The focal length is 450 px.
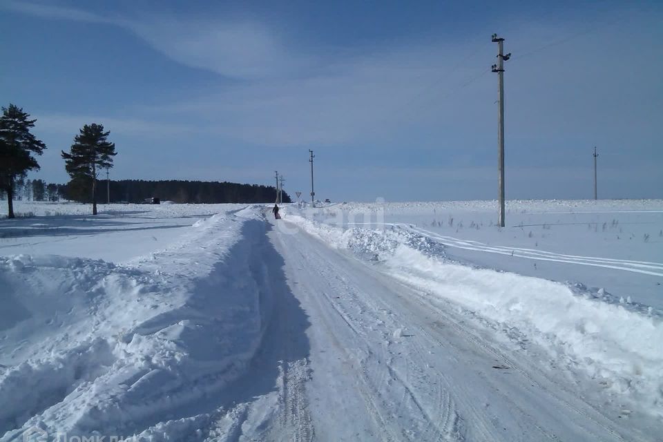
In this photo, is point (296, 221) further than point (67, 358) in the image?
Yes

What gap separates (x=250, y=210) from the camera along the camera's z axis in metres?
60.9

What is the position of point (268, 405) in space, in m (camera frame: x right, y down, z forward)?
(-0.69, 2.03, 4.92)

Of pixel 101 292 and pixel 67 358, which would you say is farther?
pixel 101 292

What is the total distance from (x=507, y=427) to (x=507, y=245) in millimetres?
14053

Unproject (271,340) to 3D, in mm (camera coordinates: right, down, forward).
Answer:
(-968, 1908, 7180)

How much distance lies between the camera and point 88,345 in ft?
18.4

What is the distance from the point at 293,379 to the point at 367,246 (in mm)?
13888

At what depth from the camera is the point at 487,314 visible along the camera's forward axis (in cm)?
843

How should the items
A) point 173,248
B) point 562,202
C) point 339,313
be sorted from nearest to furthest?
1. point 339,313
2. point 173,248
3. point 562,202

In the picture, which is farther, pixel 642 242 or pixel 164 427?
pixel 642 242

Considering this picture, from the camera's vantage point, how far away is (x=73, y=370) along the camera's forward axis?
5.16 meters

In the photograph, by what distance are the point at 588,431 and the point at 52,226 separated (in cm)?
3605

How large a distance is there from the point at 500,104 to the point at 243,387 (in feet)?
72.7

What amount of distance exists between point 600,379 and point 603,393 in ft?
1.20

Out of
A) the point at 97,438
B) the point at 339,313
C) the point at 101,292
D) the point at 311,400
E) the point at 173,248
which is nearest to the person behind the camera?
the point at 97,438

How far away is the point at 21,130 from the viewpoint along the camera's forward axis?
138 ft

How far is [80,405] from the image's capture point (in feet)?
14.0

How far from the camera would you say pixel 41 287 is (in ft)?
22.7

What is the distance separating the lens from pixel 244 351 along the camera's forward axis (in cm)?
646

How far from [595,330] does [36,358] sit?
291 inches

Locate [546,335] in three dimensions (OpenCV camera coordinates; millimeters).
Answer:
(3315, 1772, 6906)

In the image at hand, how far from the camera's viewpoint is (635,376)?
5.29m
